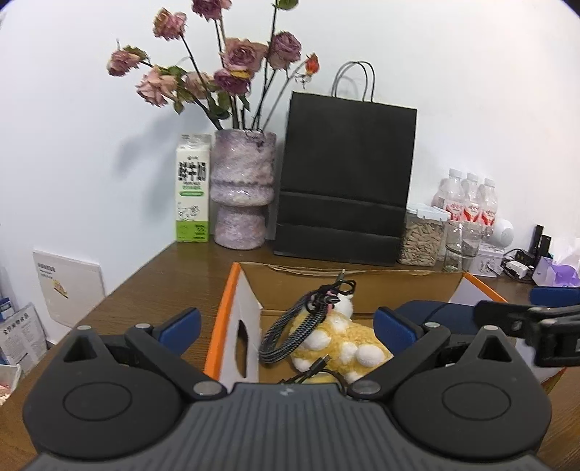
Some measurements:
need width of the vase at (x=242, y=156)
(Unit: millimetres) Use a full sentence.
The breadth of the vase at (x=242, y=156) is about 127 millimetres.
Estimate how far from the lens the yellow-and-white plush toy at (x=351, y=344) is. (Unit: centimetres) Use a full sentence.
The z-distance from the camera to the yellow-and-white plush toy at (x=351, y=344) is 22.4 centimetres.
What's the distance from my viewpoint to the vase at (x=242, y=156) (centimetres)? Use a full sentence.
The vase at (x=242, y=156) sits 48.2 centimetres from the camera.
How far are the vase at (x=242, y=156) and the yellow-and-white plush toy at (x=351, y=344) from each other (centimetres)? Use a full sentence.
Measured in 3D, the distance from the vase at (x=242, y=156) to the yellow-and-white plush toy at (x=351, y=344) is 38.6 centimetres.
